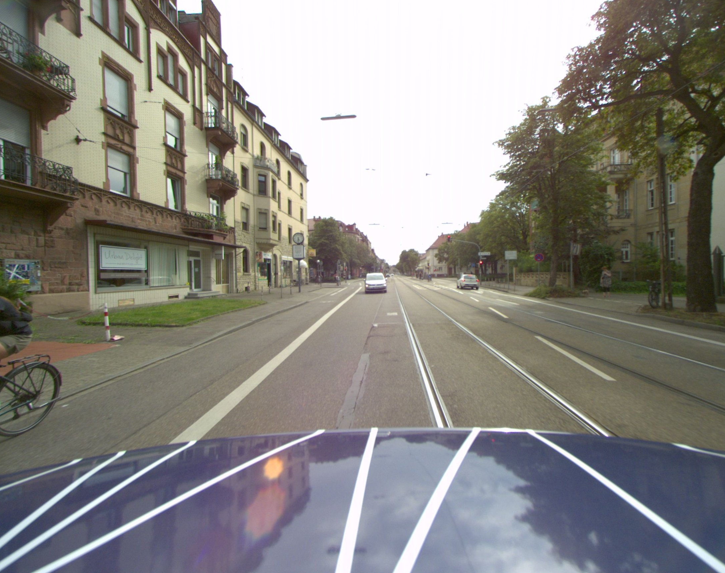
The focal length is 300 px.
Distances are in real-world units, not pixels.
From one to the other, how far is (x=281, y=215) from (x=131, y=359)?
94.9 feet

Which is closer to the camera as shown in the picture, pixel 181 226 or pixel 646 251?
pixel 181 226

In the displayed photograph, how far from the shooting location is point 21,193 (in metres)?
9.56

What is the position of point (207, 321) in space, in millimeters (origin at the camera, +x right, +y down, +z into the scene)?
(-5246, 1173, 10591)

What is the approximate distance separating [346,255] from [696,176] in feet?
183

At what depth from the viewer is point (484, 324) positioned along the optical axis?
9.89m

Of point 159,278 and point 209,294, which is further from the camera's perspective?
point 209,294

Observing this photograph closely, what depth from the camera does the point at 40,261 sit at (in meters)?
10.9

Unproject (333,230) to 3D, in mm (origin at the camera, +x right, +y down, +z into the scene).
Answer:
(-5664, -11361, 61150)

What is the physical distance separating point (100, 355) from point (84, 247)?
842 centimetres

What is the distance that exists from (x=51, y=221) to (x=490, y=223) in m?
46.7

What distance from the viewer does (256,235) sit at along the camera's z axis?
27.1m

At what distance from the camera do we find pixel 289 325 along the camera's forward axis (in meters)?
10.5

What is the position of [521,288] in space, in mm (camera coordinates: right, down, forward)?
(15540, 199, 28770)

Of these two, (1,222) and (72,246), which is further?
(72,246)

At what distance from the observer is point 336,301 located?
63.8 ft

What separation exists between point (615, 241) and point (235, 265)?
1196 inches

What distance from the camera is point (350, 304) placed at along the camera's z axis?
16.8 metres

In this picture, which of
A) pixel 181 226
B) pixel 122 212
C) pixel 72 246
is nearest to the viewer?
pixel 72 246

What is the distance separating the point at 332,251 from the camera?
61680 mm

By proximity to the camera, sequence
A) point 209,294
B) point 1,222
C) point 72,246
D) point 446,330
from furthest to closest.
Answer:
point 209,294, point 72,246, point 1,222, point 446,330

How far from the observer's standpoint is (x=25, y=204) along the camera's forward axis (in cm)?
1043

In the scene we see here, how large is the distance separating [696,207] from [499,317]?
6.98 metres
